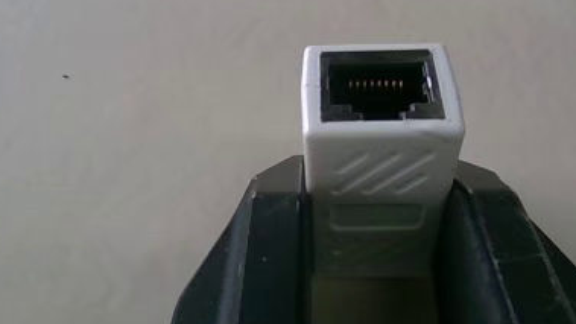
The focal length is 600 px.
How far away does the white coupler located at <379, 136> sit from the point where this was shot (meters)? around 0.08 m
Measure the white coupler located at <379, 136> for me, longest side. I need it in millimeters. around 35 mm
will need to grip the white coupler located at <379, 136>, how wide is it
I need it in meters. around 0.02 m
